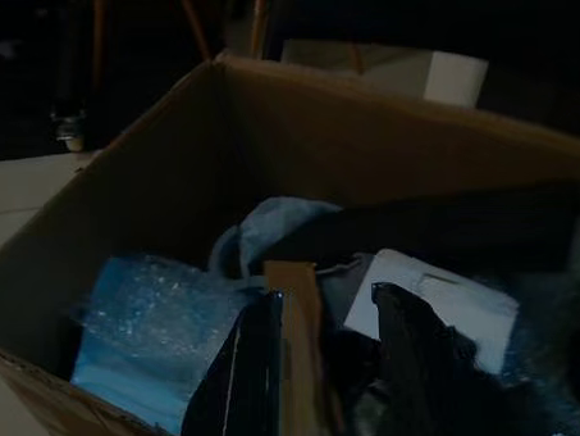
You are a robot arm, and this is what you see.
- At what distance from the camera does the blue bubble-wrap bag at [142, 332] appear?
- approx. 35.5 cm
